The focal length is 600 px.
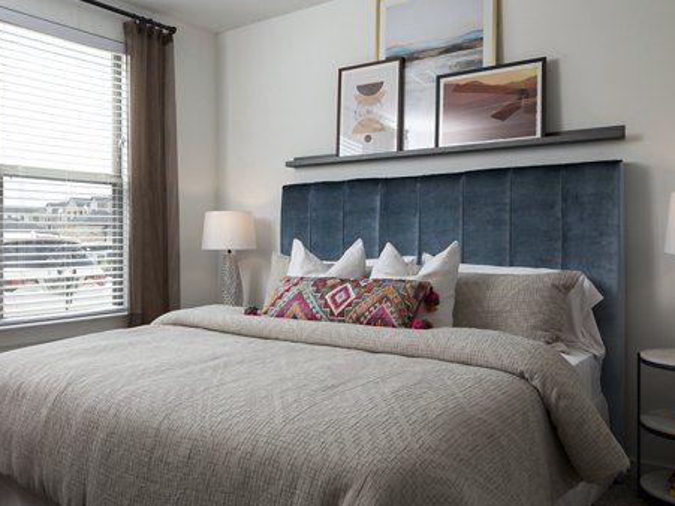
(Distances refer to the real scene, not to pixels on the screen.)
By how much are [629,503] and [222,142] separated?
10.9 feet

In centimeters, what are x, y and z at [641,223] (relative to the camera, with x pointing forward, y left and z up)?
(281, -140, 14)

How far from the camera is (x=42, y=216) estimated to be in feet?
11.0

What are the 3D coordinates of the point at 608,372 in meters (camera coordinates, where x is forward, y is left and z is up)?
(2.75, -1.22, -0.53)

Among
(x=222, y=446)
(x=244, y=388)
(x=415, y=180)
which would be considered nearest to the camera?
(x=222, y=446)

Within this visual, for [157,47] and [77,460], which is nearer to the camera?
[77,460]

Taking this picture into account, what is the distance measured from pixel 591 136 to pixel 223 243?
220 cm

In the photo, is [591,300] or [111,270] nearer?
[591,300]

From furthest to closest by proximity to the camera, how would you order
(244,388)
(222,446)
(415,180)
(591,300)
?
1. (415,180)
2. (591,300)
3. (244,388)
4. (222,446)

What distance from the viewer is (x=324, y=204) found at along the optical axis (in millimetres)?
3681

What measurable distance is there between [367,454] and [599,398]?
1.78 metres

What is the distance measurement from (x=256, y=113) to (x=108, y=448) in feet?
9.92

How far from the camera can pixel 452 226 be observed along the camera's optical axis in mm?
3163

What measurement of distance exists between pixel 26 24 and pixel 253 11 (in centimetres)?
140

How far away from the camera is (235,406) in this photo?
152cm

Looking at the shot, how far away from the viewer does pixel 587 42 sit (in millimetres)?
2929

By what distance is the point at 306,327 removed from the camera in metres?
2.44

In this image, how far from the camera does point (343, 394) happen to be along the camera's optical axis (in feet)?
5.26

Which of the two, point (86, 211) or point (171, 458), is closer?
point (171, 458)

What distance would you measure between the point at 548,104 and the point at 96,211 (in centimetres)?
265

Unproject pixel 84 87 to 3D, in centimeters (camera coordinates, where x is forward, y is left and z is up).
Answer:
(357, 152, 100)

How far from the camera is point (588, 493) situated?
2.36m

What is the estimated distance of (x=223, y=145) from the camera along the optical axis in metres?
4.37
